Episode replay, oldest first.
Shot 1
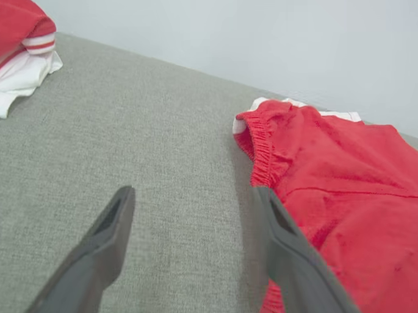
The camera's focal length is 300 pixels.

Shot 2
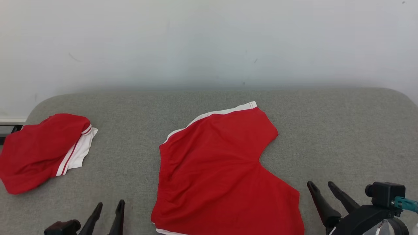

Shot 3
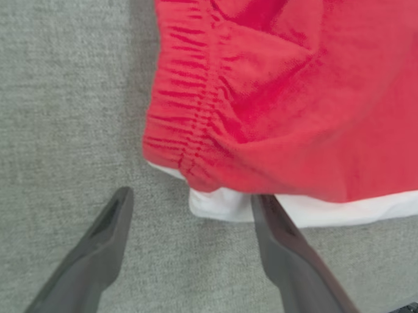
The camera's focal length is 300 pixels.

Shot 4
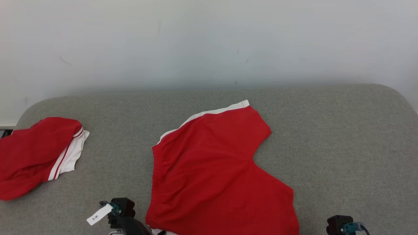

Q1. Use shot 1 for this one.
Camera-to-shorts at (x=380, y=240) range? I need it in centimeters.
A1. approx. 22.8 centimeters

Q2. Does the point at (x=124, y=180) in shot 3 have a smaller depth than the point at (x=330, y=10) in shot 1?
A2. yes

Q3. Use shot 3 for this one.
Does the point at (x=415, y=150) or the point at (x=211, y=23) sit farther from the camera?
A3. the point at (x=415, y=150)

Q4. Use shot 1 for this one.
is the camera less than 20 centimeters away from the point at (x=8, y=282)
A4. yes

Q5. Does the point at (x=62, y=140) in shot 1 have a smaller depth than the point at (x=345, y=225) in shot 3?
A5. no

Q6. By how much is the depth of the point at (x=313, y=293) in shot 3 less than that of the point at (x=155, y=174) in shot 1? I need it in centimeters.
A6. 15.1 centimeters

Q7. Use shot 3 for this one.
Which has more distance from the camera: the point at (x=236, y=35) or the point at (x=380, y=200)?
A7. the point at (x=380, y=200)

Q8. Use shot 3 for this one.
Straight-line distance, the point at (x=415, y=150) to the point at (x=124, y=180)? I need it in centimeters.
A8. approx. 12.6 centimeters

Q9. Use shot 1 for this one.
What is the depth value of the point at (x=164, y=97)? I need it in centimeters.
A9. approx. 30.4 centimeters

